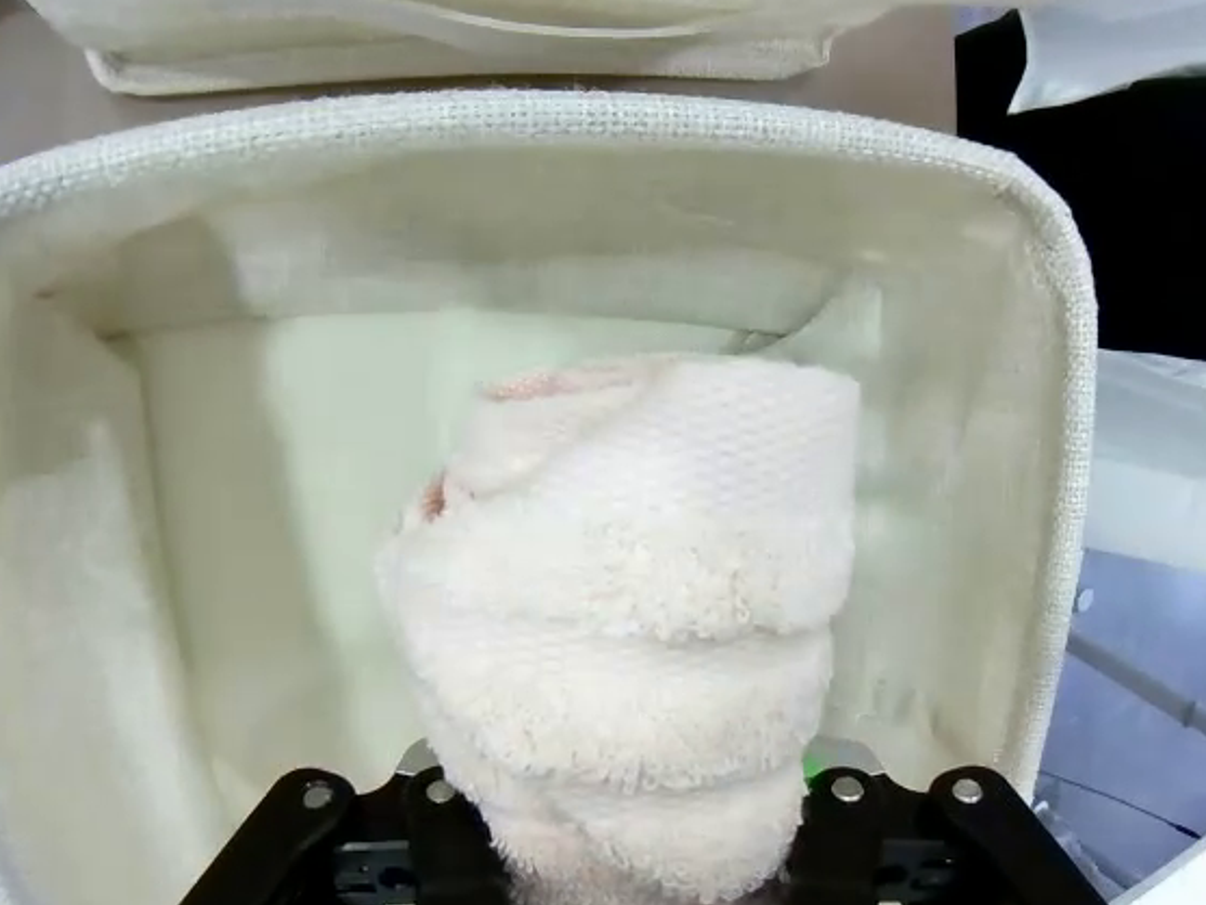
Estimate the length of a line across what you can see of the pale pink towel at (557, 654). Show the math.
Physical size ≈ 5.9 cm
Edges: (399, 646), (832, 668)
Size in the image = √((832 − 399)² + (668 − 646)²) = 434 px
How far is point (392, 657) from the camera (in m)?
0.22
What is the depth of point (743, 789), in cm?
9.8
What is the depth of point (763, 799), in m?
0.10
